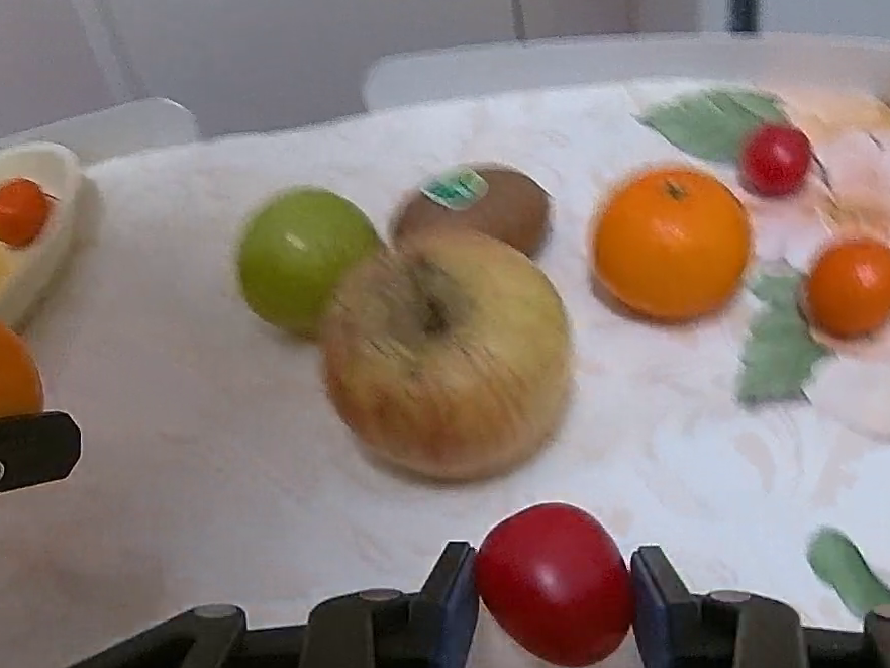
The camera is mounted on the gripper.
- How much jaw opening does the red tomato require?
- 27 millimeters
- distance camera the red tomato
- 132 millimeters
